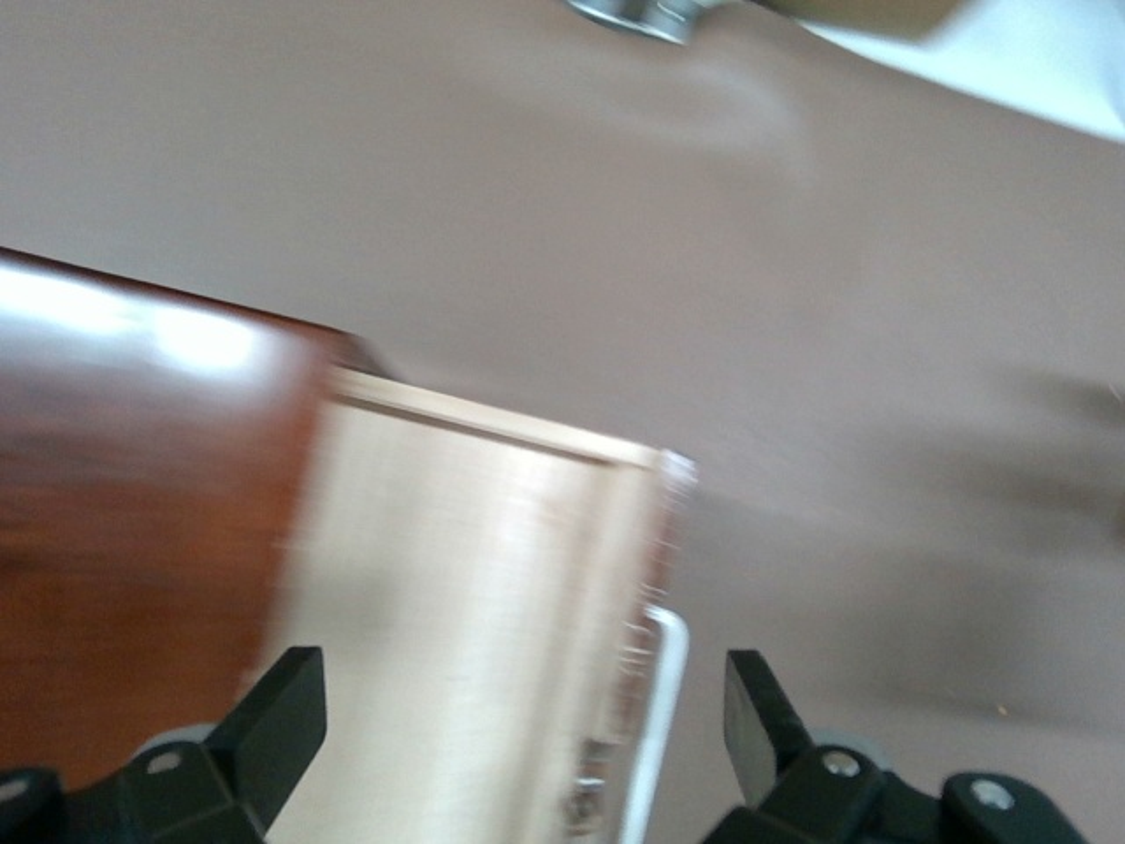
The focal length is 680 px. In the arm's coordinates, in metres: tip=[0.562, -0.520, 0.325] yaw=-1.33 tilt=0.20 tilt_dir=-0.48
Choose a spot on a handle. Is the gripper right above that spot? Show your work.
Handle: at (667, 704)
Going straight down, the gripper lands at: (499, 571)
Gap right in the image ≈ 0.126 m
Gap up in the image ≈ -0.120 m
Image right, in the arm's axes = (cos(yaw), sin(yaw)) = (cos(-1.33), sin(-1.33)) = (0.238, -0.971)
Image up, in the arm's axes = (-sin(yaw), cos(yaw)) = (0.971, 0.238)
Move = gap right × image right + gap up × image up = 0.126 × (0.238, -0.971) + (-0.120) × (0.971, 0.238) = (-0.087, -0.151) m
Goal = tip + move = (0.562, -0.520) + (-0.087, -0.151) = (0.475, -0.671) m
Distance to move = √((-0.087)² + (-0.151)²) = 0.174 m
Lined up (within 0.02 m)? 0.174 ≥ 0.02, so no
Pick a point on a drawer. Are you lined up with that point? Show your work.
Drawer: at (477, 614)
Going straight down, the gripper lands at: (499, 571)
Gap right in the image ≈ -0.013 m
Gap up in the image ≈ -0.022 m
Image right, in the arm's axes = (cos(yaw), sin(yaw)) = (cos(-1.33), sin(-1.33)) = (0.238, -0.971)
Image up, in the arm's axes = (-sin(yaw), cos(yaw)) = (0.971, 0.238)
Move = gap right × image right + gap up × image up = -0.013 × (0.238, -0.971) + (-0.022) × (0.971, 0.238) = (-0.024, 0.007) m
Goal = tip + move = (0.562, -0.520) + (-0.024, 0.007) = (0.538, -0.513) m
Distance to move = √((-0.024)² + 0.007²) = 0.025 m
Lined up (within 0.02 m)? 0.025 ≥ 0.02, so no
